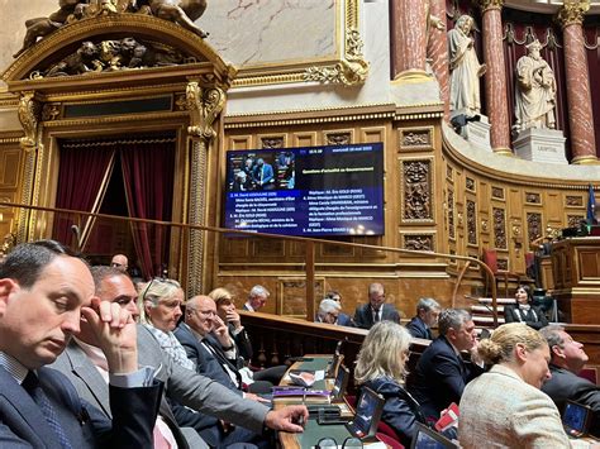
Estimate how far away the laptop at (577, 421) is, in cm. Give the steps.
Opposite edges: (577, 402), (577, 436)
Physical size ≈ 15.0 cm
Size in pixels = 436 - 402 = 34 px
Focal length ≈ 520 px
Depth = focal length * physical size / size in pixels = 520 * 15.0 / 34 = 229.4 cm
